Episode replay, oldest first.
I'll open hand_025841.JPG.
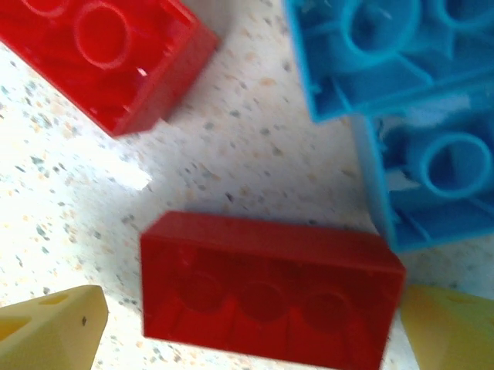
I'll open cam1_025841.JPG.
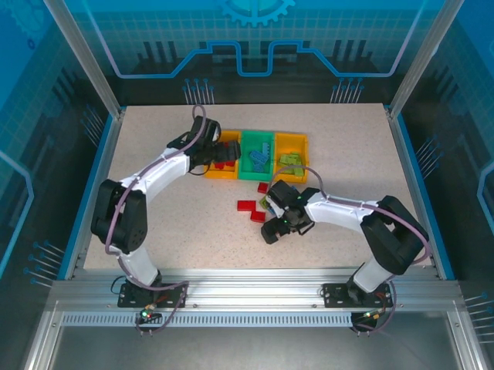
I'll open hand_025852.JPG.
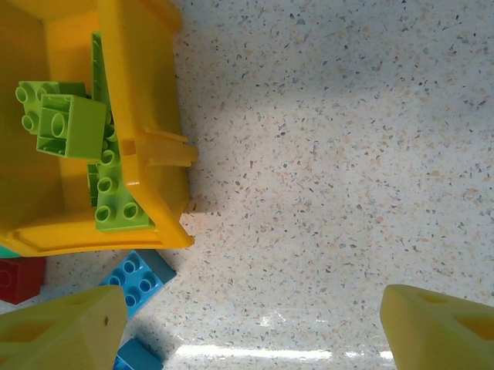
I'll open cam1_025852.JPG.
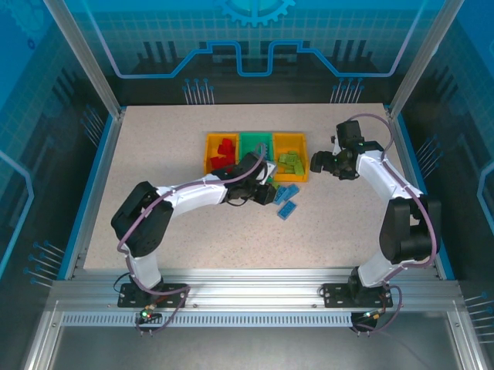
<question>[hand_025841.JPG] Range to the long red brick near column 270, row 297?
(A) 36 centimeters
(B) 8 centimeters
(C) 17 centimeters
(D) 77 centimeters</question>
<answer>(B)</answer>
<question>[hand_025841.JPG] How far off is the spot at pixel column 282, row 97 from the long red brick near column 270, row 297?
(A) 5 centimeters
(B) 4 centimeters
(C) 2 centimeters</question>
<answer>(A)</answer>
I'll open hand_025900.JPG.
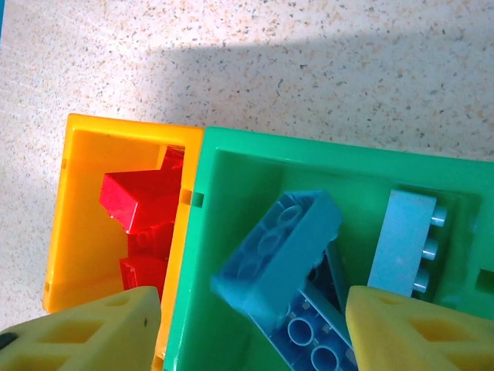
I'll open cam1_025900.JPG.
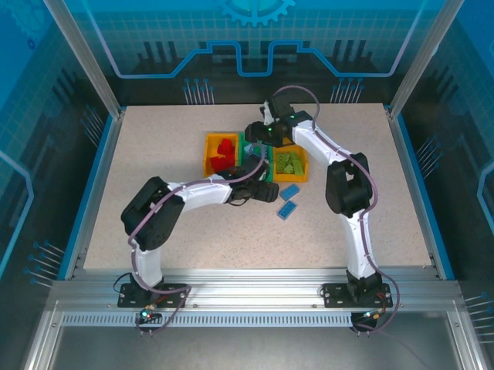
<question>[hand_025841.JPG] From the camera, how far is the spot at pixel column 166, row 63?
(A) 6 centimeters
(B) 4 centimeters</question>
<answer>(A)</answer>
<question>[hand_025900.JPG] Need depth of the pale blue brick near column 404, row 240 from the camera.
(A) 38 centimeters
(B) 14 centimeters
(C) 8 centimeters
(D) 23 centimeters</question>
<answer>(B)</answer>
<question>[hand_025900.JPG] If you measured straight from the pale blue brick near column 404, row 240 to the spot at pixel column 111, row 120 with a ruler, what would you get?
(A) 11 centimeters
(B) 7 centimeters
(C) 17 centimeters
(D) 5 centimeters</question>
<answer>(C)</answer>
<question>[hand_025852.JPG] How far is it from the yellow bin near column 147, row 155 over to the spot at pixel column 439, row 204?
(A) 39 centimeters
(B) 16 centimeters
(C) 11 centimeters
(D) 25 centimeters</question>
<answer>(B)</answer>
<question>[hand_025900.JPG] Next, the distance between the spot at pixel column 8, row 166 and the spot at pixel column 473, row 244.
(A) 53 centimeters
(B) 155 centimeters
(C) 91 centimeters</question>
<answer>(A)</answer>
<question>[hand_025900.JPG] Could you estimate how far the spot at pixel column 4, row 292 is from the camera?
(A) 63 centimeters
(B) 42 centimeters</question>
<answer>(B)</answer>
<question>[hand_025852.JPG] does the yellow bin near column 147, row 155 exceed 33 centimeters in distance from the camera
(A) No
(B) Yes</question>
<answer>(A)</answer>
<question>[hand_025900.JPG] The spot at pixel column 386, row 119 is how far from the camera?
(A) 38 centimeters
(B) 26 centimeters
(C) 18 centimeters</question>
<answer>(C)</answer>
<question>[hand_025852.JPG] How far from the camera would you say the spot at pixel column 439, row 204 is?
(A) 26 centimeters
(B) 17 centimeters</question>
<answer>(B)</answer>
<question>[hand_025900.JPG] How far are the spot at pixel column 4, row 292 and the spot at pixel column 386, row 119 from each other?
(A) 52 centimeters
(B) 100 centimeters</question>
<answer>(A)</answer>
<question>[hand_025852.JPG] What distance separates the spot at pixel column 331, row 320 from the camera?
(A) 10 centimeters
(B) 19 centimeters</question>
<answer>(B)</answer>
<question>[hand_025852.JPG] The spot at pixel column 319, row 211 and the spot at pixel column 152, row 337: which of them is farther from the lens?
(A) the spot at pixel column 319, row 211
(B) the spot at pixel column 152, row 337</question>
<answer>(B)</answer>
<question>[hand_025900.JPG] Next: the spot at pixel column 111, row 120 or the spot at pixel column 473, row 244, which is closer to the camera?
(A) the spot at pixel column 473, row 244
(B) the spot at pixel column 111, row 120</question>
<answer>(A)</answer>
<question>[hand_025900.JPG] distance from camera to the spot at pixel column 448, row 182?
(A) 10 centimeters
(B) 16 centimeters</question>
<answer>(A)</answer>
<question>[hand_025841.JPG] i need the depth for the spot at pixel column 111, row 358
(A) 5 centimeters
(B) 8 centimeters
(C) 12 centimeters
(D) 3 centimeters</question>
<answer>(C)</answer>
